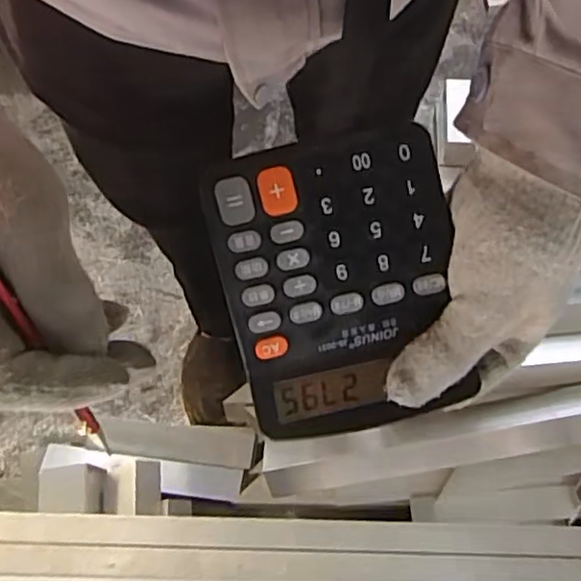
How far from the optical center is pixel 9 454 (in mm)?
1125

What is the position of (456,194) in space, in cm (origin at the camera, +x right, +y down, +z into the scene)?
(8.3, -4.8, 31.8)

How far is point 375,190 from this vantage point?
0.321m

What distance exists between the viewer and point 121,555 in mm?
489

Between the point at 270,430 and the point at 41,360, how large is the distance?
0.384 ft

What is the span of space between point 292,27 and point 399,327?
0.184 metres

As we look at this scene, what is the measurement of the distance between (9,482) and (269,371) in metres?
0.929

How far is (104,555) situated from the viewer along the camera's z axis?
1.608ft

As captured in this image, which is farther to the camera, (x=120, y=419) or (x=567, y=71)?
(x=120, y=419)

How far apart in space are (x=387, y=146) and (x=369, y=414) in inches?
5.29

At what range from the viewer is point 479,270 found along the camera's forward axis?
0.949 ft

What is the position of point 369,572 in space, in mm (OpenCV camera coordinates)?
(56, 201, 457)

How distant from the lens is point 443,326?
0.304m

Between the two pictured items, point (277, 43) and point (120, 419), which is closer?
point (277, 43)

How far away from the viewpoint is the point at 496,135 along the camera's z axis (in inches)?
11.67

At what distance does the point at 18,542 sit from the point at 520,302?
41.4 cm

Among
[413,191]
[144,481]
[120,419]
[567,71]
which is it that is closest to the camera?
[567,71]

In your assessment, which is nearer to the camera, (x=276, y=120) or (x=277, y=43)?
(x=277, y=43)

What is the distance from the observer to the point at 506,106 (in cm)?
29.2

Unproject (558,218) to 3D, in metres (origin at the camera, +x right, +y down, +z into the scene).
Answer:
(0.117, -0.032, 0.276)

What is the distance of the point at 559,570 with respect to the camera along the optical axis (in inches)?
17.57

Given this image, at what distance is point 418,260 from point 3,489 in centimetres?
99.9

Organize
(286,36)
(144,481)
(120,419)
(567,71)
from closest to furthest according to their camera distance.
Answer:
(567,71), (286,36), (144,481), (120,419)
